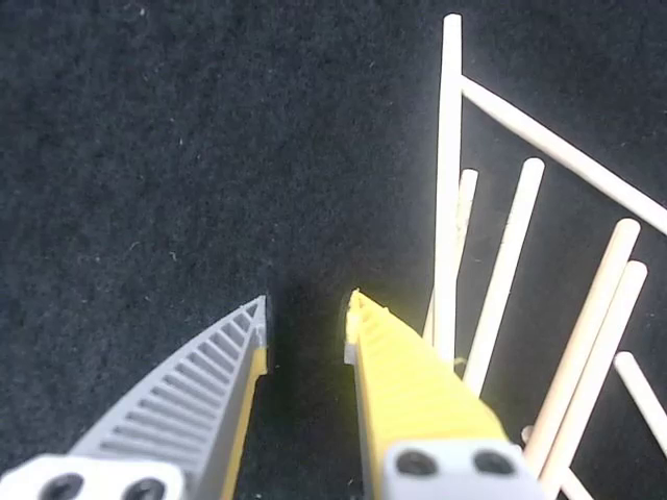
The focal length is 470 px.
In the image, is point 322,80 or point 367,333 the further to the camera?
point 322,80

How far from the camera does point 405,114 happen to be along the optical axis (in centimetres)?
13.6

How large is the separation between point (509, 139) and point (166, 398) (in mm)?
114

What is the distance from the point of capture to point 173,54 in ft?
0.429

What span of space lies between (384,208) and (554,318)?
0.196 ft

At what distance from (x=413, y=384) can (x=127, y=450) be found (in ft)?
0.170

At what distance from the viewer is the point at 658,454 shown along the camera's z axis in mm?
142

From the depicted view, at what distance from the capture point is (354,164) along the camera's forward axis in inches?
5.30

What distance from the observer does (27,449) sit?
4.90 inches

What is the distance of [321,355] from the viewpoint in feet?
0.435

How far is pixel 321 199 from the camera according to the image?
13.3 centimetres

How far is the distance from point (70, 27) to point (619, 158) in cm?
16.0

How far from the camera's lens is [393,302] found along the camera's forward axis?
13.5 cm

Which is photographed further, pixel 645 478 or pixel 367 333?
pixel 645 478

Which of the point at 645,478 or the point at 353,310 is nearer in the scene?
the point at 353,310

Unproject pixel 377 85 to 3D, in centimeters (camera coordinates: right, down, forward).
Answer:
(1.6, -4.5, 13.6)

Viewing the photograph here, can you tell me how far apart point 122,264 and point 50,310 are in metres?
0.022

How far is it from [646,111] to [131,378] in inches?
6.58

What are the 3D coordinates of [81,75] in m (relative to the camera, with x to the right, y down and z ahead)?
(-0.065, -0.045, 0.128)

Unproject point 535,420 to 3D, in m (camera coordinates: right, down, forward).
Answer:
(0.062, 0.051, 0.138)

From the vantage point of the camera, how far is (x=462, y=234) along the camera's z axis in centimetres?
13.7
